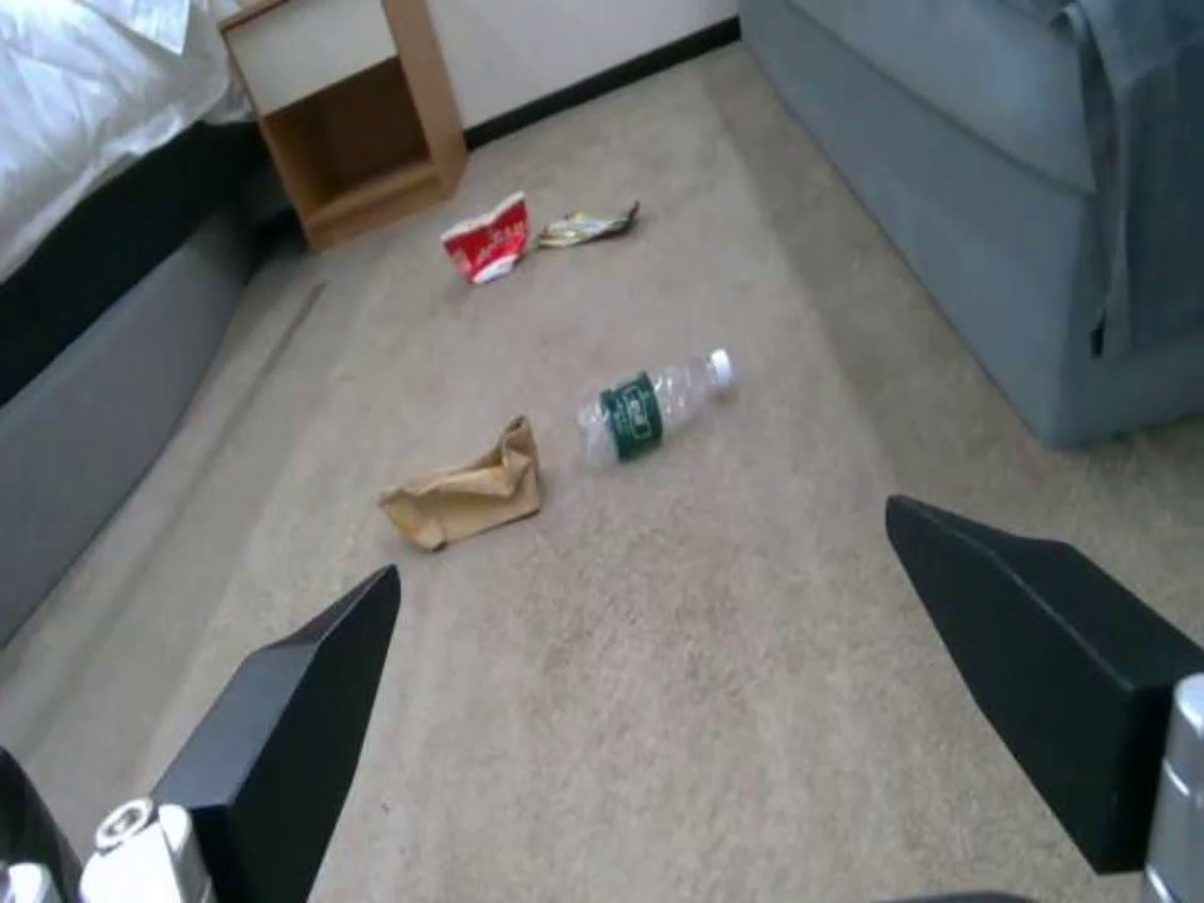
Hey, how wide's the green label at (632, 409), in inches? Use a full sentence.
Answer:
A gripper closing on the green label at (632, 409) needs an opening of about 2.1 in.
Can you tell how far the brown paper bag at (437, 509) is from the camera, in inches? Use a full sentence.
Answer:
The brown paper bag at (437, 509) sits 26.1 in from the camera.
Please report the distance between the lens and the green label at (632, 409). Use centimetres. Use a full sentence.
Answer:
The depth of the green label at (632, 409) is 64.3 cm.
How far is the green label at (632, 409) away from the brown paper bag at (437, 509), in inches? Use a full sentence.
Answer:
The real-world distance between the green label at (632, 409) and the brown paper bag at (437, 509) is approximately 8.9 in.
